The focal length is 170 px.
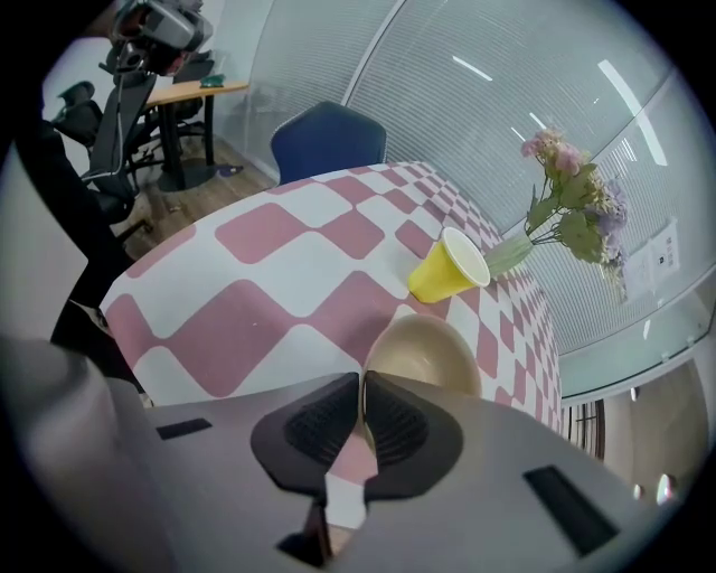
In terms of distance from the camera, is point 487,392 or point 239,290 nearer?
point 239,290

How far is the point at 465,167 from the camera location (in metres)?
0.634

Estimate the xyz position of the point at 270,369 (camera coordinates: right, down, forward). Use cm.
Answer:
(-7.2, 6.3, 11.6)

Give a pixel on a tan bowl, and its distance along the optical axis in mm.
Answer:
(432, 348), 146 mm

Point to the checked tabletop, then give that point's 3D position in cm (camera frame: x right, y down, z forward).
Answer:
(281, 269), at (-8.0, -2.0, 15.7)

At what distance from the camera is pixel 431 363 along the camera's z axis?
14.8 centimetres

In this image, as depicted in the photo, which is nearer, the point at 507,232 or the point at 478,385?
the point at 478,385

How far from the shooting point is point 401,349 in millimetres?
137

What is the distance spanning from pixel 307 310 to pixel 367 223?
16.4 cm

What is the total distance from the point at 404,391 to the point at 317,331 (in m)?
0.093

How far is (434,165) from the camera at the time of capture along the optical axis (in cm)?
70.2

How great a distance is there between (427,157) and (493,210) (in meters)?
0.423

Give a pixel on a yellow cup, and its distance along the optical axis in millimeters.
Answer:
[451,269], 150 millimeters

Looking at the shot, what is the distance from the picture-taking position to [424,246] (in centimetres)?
28.4

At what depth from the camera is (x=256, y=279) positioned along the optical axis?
0.467 feet

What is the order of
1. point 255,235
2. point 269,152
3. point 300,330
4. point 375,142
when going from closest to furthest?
point 300,330 < point 255,235 < point 375,142 < point 269,152

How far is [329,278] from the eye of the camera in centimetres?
17.5

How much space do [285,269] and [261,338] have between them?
2.76 inches

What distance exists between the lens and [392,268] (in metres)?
0.223

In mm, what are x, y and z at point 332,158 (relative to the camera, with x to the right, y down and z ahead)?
(-114, -490, 539)
